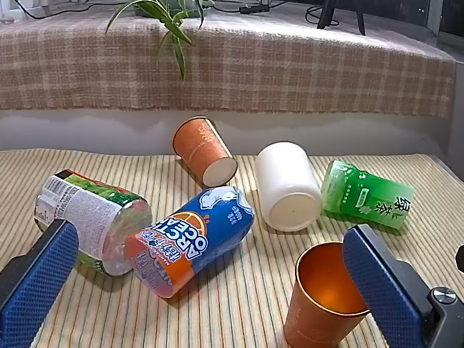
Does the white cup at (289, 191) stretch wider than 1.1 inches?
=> yes
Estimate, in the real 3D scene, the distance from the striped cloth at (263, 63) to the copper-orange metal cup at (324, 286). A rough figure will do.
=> 13 inches
